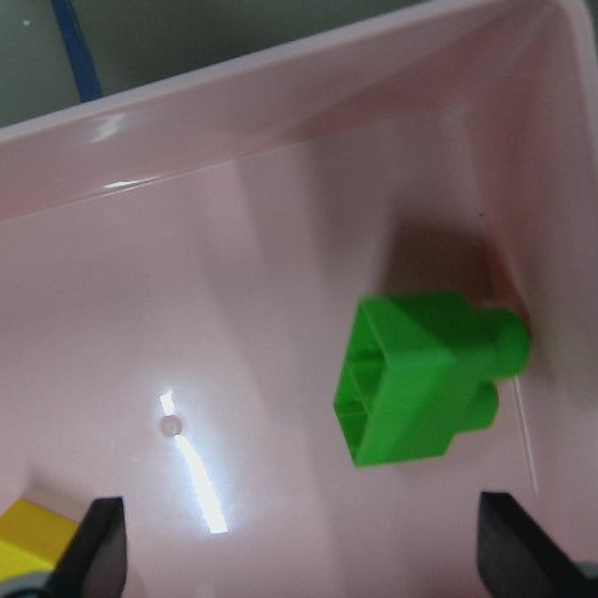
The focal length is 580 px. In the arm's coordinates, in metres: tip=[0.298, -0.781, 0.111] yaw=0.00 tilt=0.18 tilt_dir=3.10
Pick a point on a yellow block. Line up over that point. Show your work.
Yellow block: pixel (30, 536)
Going straight down, the gripper lands at: (323, 410)
Error right in the image ≈ -0.135 m
Error up in the image ≈ -0.059 m
Image right, in the arm's axes = (cos(yaw), sin(yaw)) = (cos(0.00), sin(0.00)) = (1.000, 0.000)
Image up, in the arm's axes = (-sin(yaw), cos(yaw)) = (0.000, 1.000)
Move = error right × image right + error up × image up = -0.135 × (1.000, 0.000) + (-0.059) × (0.000, 1.000) = (-0.135, -0.059) m
Goal = tip + move = (0.298, -0.781) + (-0.135, -0.059) = (0.163, -0.840) m
Length of the move = √((-0.135)² + (-0.059)²) = 0.147 m
Lined up already (within 0.02 m)? 0.147 ≥ 0.02, so no
